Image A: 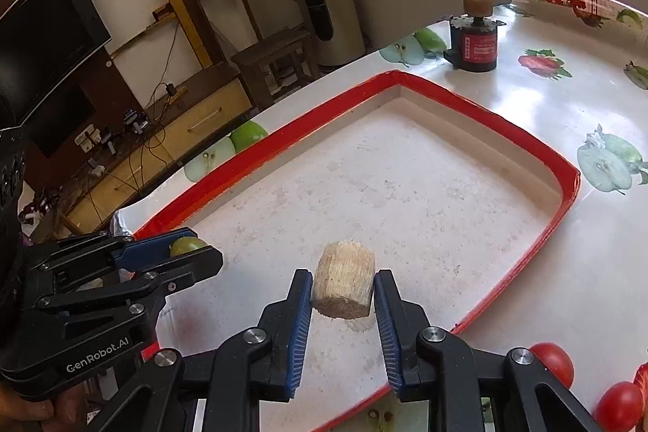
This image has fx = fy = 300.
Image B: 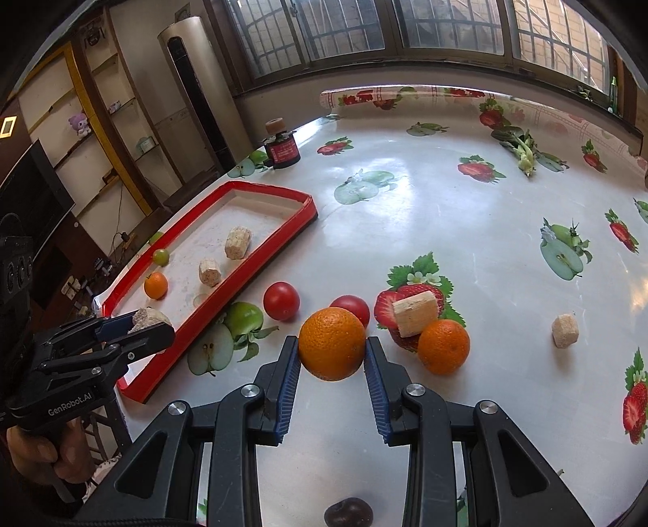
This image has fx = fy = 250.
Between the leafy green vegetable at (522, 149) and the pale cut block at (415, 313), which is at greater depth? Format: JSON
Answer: {"answer": "leafy green vegetable"}
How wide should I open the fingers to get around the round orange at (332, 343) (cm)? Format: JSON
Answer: {"answer_cm": 3.1}
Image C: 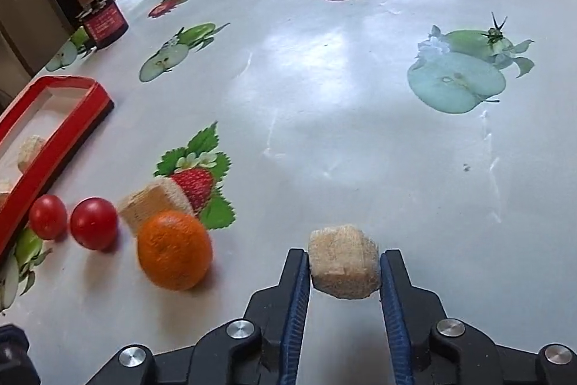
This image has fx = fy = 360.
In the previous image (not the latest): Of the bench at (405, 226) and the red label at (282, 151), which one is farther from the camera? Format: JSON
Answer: {"answer": "red label"}
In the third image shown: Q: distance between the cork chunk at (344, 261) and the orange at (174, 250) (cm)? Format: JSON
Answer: {"answer_cm": 7.8}
